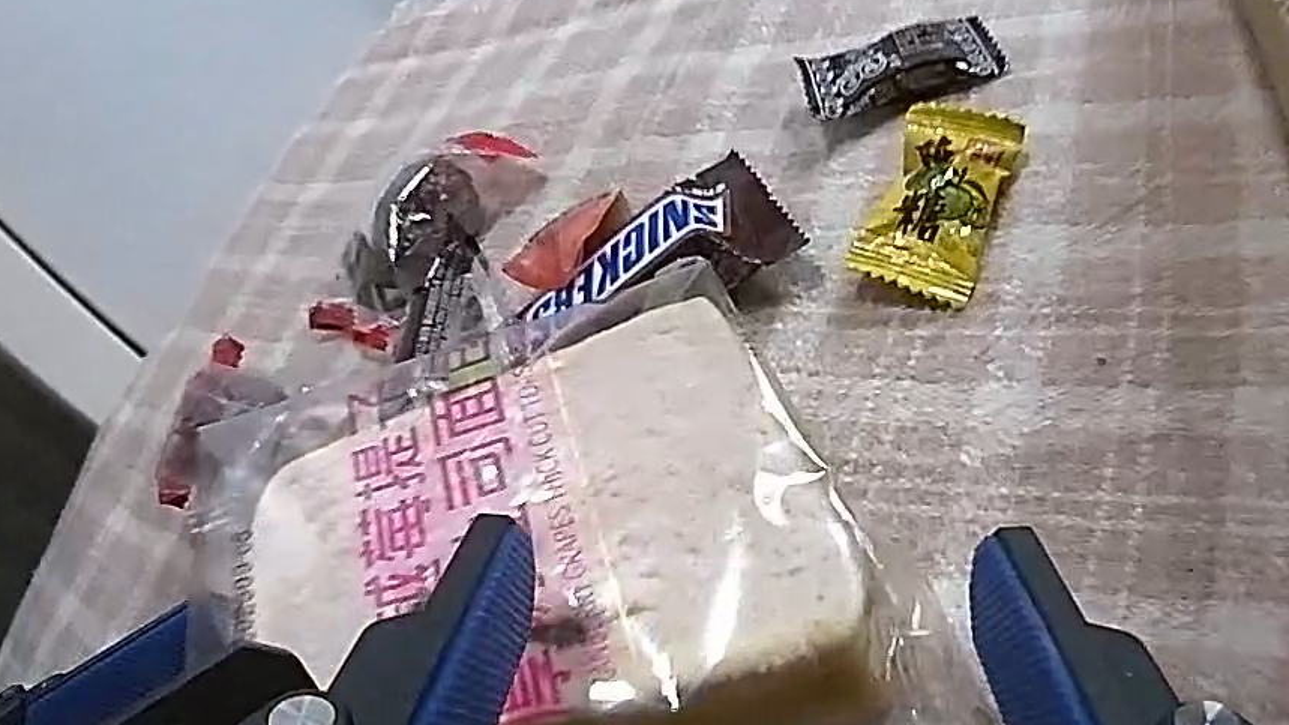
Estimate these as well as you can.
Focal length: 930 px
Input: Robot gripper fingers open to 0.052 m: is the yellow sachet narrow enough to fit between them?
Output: Yes.
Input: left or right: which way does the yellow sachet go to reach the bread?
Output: Left.
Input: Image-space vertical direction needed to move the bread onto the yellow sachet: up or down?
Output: Up.
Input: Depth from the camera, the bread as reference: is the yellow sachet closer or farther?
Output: Farther.
